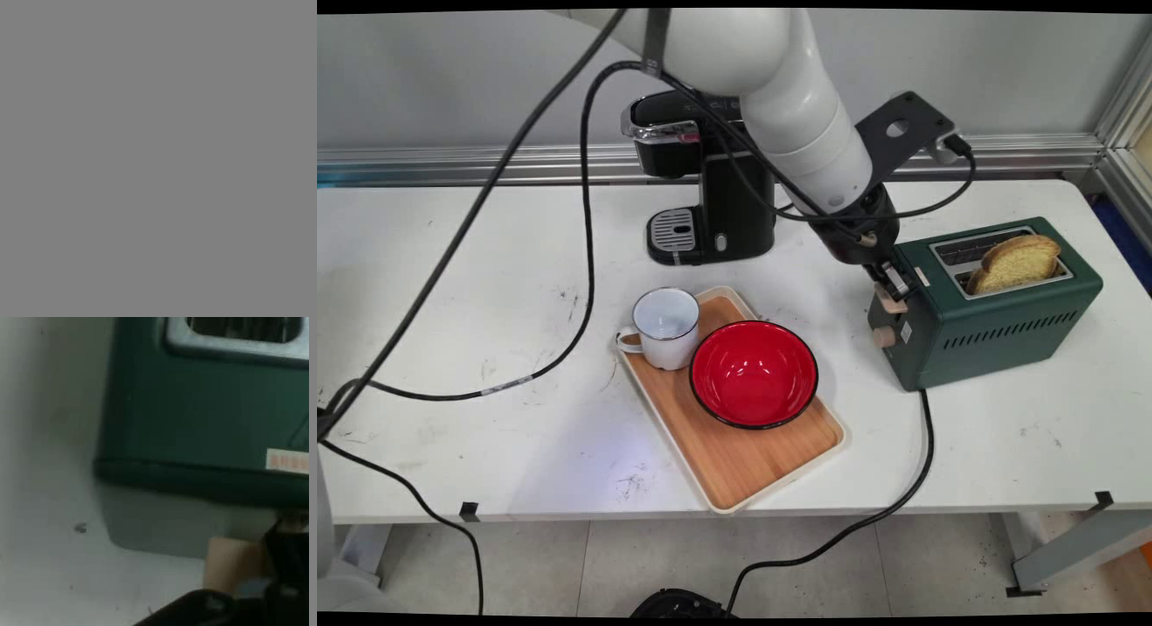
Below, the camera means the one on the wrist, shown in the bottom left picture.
Find which of the spot at 8,320 and the spot at 127,502 lies farther from the camera.
1) the spot at 8,320 2) the spot at 127,502
Answer:
1) the spot at 8,320
Between the toaster located at 300,424 and the spot at 249,399, what's the distance in centimetres?
Answer:
1.6cm
Give me the range from the camera to the toaster located at 300,424.
1) 18.9cm 2) 10.6cm 3) 5.9cm 4) 33.8cm
Answer:
1) 18.9cm
How far into the scene is the spot at 249,399, counting from the camera?
1) 27.2cm 2) 13.4cm 3) 9.4cm 4) 19.1cm
Answer:
4) 19.1cm
What distance separates the spot at 155,443 from the camera?
1) 12.1cm 2) 18.9cm
Answer:
2) 18.9cm
What's the distance to the spot at 119,360 from the camera position?
1) 42.0cm 2) 19.6cm
Answer:
2) 19.6cm
